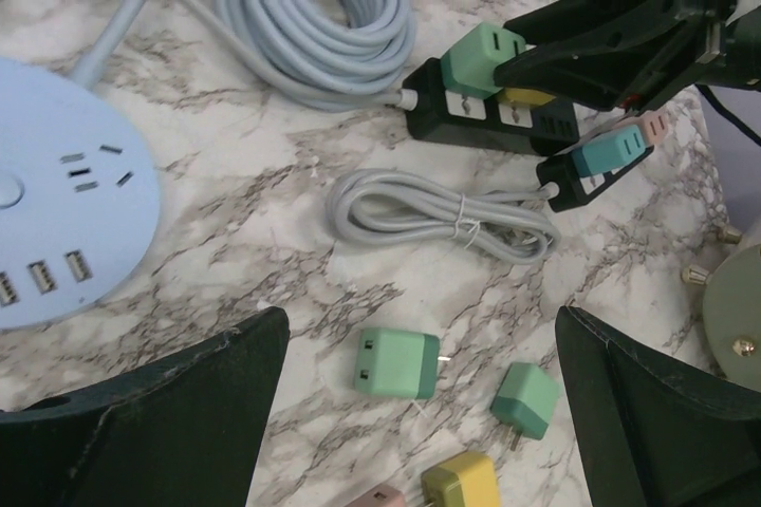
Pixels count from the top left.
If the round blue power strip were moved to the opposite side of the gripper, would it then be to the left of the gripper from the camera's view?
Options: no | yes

no

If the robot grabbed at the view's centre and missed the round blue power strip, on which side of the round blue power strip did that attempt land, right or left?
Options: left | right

right

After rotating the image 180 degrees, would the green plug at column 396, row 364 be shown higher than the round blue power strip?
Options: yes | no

yes

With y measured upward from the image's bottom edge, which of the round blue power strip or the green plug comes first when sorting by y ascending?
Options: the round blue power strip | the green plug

the green plug

